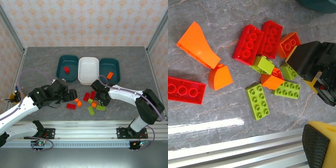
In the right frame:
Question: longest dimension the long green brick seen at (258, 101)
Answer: 6.5 cm

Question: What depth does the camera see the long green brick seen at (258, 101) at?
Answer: 30.5 cm

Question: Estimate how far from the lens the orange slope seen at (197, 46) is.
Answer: 23.4 cm

